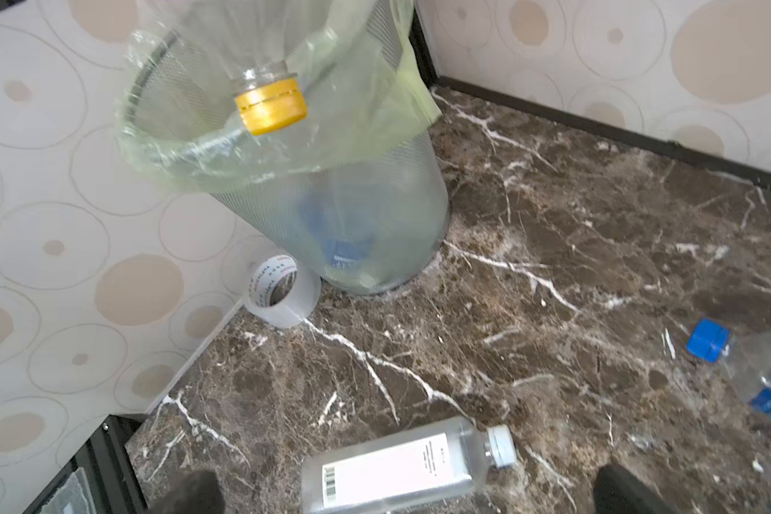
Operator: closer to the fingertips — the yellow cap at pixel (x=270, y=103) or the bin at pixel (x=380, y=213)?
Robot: the yellow cap
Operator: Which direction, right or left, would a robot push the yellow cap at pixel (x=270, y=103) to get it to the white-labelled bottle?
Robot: right
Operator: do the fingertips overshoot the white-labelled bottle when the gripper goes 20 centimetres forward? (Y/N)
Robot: Y
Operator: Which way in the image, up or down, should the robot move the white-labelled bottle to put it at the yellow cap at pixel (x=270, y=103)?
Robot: up
